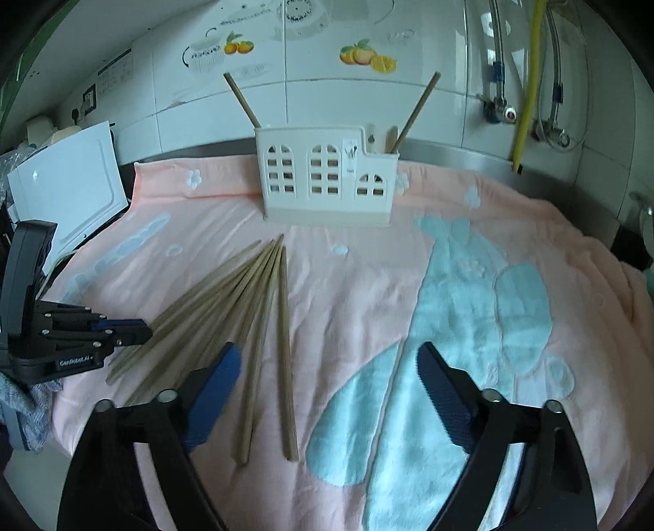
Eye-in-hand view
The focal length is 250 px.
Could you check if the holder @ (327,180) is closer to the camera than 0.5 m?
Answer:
Yep.
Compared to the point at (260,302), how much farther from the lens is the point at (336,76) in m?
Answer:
About 0.104 m.
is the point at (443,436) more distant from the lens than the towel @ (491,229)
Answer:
Nope.
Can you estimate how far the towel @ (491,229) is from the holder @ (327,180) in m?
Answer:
About 0.285 m.
